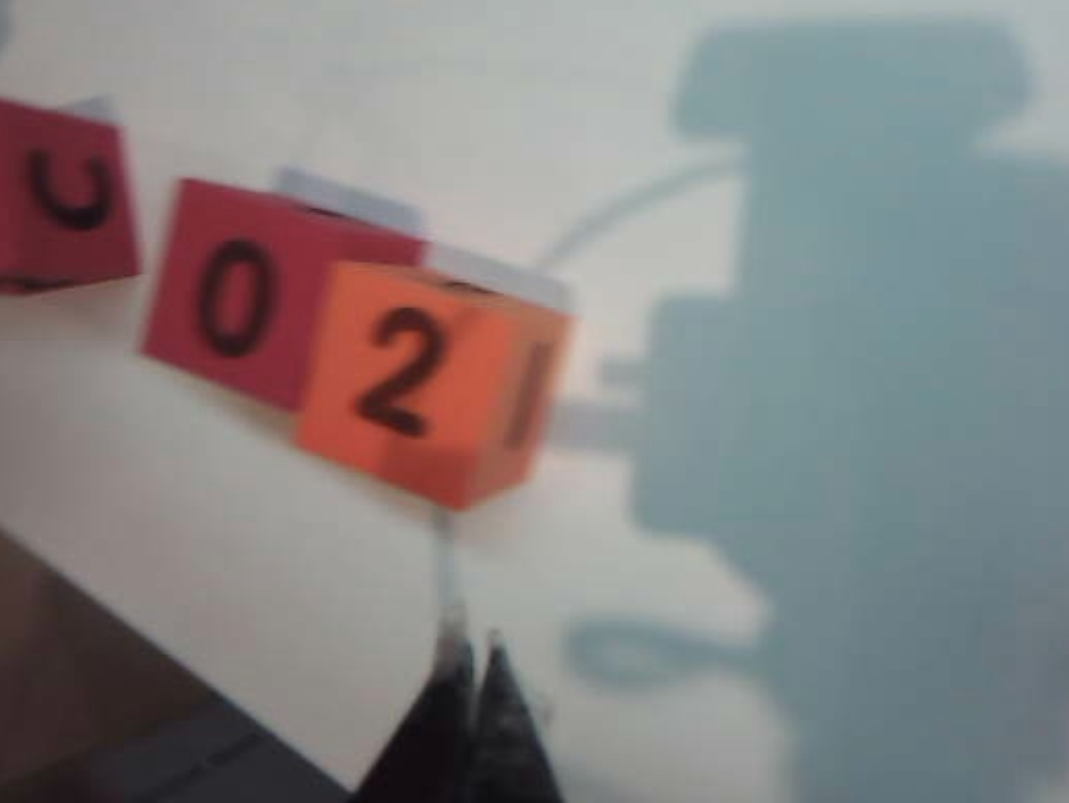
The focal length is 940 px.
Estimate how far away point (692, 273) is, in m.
0.264
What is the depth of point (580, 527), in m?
0.274
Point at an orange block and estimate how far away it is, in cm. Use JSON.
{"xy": [436, 368], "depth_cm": 22.6}
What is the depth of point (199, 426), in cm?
31.2
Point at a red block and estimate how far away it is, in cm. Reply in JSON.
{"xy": [248, 261], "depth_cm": 24.8}
